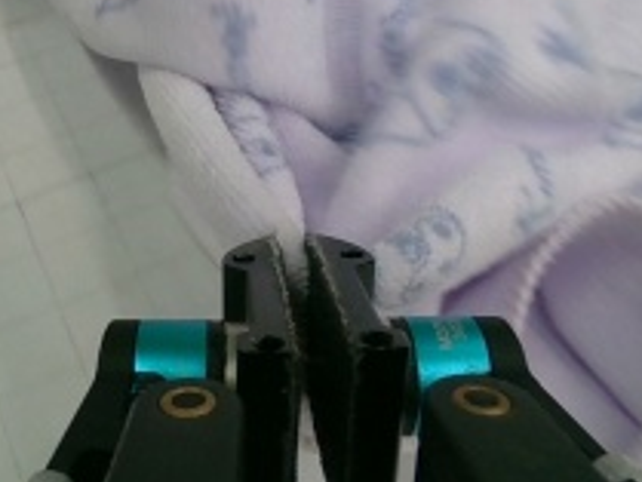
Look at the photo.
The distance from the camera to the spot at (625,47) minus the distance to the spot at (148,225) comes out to 58 mm.
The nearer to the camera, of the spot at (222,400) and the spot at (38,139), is the spot at (222,400).
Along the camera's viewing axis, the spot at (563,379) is 168 mm out.
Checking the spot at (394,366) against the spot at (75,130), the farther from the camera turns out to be the spot at (75,130).
